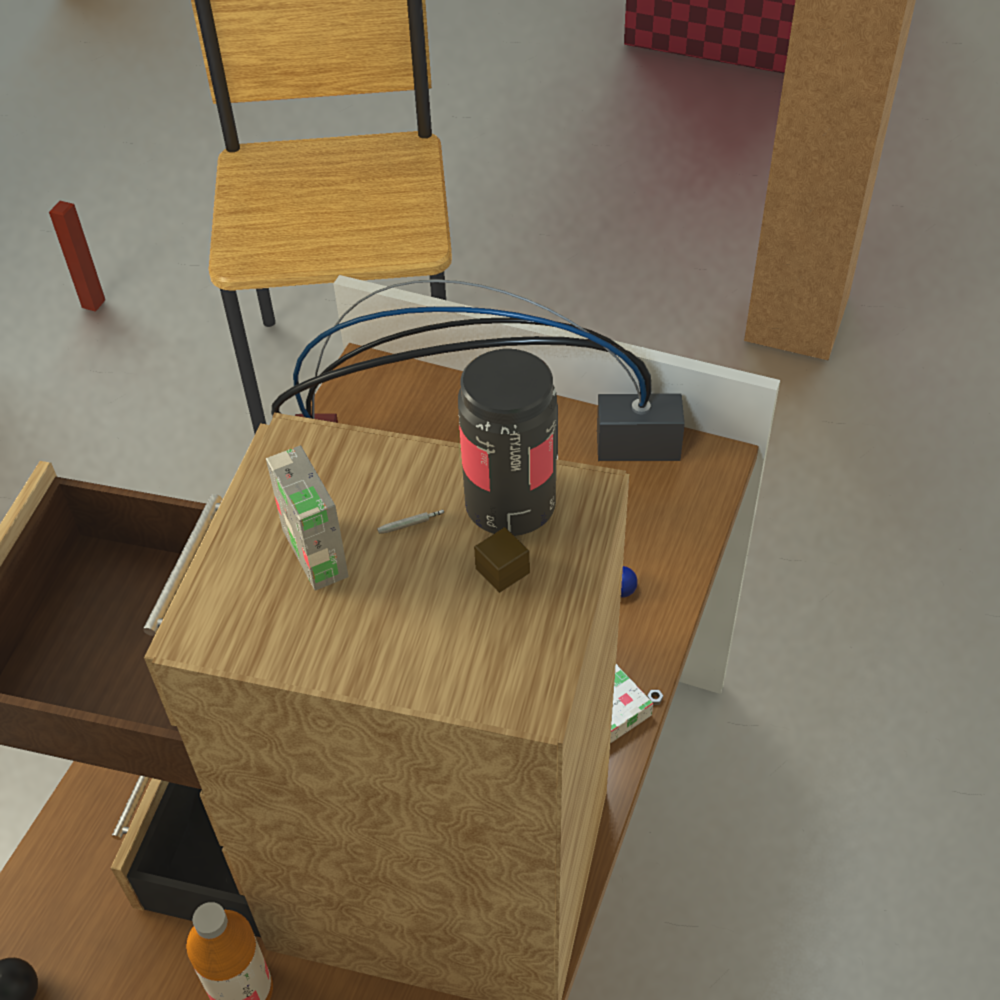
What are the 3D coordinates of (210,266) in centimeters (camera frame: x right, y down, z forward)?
(-52.2, -42.1, 242.9)

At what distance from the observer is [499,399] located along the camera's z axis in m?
0.98

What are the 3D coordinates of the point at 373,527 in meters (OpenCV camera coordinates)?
(-0.102, 0.022, 1.088)

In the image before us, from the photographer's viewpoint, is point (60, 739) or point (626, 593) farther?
point (626, 593)

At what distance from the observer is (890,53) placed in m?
2.33

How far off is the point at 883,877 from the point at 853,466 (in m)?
0.88

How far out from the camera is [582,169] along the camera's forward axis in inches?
131.83

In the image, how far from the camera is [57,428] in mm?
2814

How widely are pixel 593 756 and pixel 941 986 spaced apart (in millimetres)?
1070

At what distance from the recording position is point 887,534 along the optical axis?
2.57 meters

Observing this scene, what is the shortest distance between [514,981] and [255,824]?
323mm

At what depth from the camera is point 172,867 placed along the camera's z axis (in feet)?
4.85

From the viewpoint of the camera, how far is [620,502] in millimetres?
1098

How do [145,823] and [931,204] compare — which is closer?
[145,823]

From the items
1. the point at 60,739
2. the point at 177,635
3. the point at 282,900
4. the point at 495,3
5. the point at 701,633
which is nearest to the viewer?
the point at 177,635

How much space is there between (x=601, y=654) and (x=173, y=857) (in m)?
0.62

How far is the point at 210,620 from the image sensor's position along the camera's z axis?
3.387 ft
